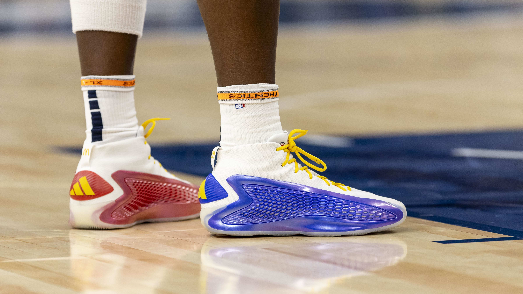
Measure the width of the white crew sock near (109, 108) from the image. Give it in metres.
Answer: Something like 0.083 metres.
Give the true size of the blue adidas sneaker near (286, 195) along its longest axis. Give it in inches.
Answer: close to 12.9 inches
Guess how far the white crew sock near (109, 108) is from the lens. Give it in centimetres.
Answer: The white crew sock near (109, 108) sits about 181.4 centimetres away.
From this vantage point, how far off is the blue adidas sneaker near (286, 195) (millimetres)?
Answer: It's about 1700 millimetres away.
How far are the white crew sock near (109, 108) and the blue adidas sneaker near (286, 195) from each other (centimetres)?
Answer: Approximately 35.2 centimetres.
